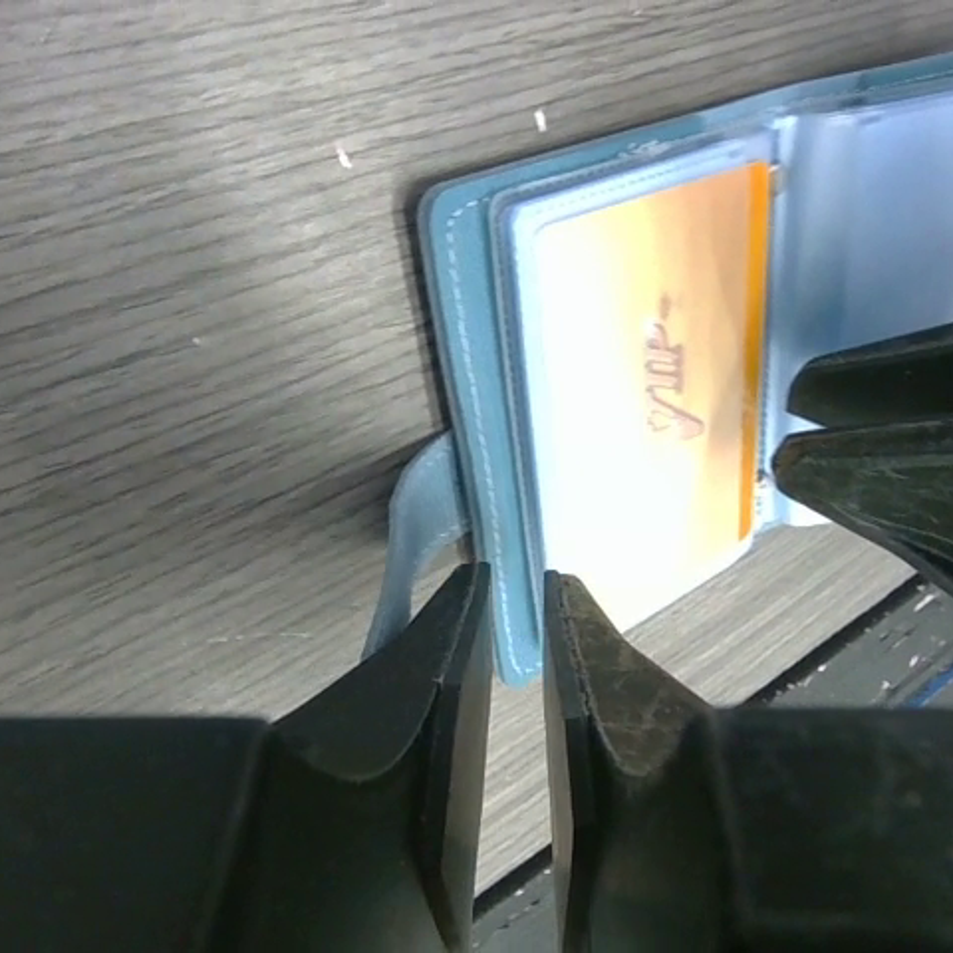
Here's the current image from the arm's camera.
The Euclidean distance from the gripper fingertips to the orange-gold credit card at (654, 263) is 6.1 cm.
